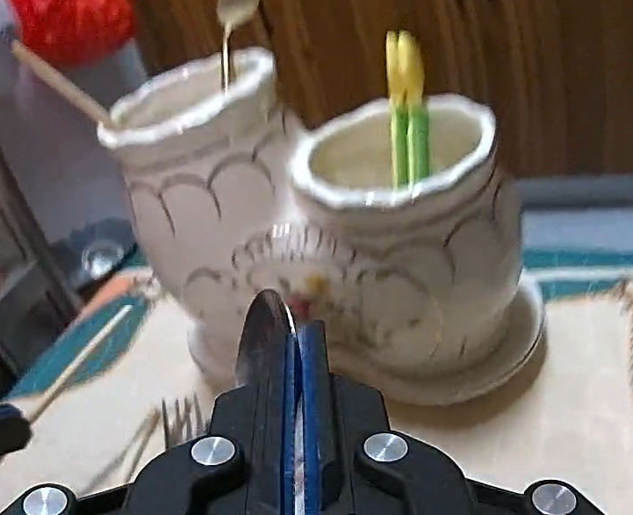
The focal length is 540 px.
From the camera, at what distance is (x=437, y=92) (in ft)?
3.40

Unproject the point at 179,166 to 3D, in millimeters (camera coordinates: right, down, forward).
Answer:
(-52, -34, 198)

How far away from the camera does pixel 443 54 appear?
98.1cm

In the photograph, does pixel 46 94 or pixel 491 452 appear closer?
pixel 491 452

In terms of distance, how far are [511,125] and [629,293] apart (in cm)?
86.1

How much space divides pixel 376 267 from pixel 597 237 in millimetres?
1002

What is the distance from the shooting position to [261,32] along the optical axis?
3.523 ft

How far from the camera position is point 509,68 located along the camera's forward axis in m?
0.95

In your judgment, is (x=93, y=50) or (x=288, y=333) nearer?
(x=288, y=333)

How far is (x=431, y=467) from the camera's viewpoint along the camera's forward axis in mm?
78

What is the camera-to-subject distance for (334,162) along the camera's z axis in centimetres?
22.6

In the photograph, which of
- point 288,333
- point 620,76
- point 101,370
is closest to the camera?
point 288,333

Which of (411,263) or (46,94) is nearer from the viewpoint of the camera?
(411,263)

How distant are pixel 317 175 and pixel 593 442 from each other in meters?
0.16

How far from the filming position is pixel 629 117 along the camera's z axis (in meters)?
0.93

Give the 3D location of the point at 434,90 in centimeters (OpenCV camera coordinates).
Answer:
(23.9, -33.3, 103.5)

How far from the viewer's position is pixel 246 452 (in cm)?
8.7

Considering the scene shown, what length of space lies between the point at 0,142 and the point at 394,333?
0.90m

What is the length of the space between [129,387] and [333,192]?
0.631 feet

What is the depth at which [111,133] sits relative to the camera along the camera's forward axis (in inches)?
8.07

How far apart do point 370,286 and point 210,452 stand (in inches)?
4.78

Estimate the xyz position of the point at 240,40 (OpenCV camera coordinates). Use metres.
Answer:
(-0.163, -0.467, 1.098)

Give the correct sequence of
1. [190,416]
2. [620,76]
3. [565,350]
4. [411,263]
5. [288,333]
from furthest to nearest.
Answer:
[620,76]
[190,416]
[565,350]
[411,263]
[288,333]
